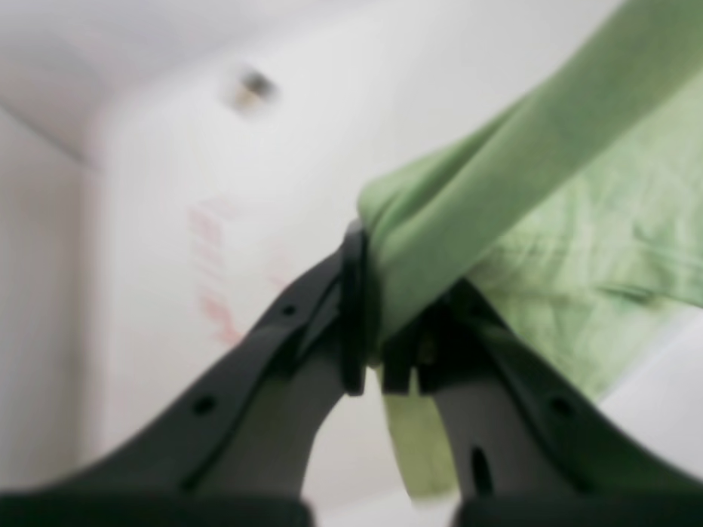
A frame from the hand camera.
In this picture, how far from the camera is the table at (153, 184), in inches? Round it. 21 in
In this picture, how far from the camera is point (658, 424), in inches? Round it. 9 in
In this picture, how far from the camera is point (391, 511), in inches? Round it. 11 in
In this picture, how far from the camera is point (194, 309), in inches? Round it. 17 in
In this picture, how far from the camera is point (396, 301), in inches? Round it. 4 in
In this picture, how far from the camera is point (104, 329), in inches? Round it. 18 in
